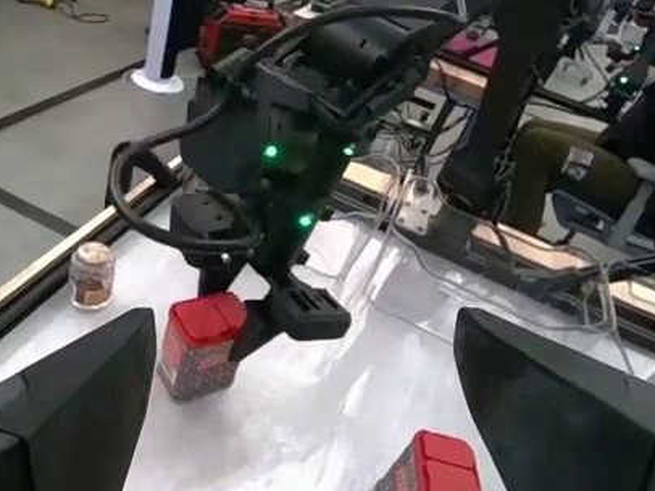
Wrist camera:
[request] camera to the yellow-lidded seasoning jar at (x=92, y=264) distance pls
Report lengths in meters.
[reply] 0.480 m
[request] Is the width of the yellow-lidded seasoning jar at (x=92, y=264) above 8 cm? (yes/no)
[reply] no
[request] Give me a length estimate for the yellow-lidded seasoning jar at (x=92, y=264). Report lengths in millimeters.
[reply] 66 mm
